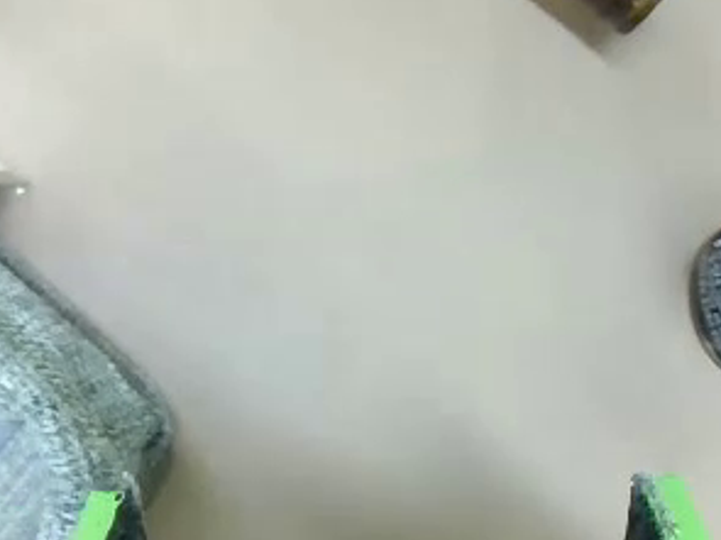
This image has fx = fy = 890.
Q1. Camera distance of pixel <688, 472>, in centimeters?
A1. Maybe 26.7 cm.

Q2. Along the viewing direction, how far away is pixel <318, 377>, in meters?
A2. Its depth is about 0.256 m.

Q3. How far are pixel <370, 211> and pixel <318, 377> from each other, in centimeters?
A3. I get 5.1 cm.

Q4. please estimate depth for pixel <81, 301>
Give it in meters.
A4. 0.249 m from the camera.

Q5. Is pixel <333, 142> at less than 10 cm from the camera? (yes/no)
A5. No.

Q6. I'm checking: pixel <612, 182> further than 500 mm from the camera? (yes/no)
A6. No.

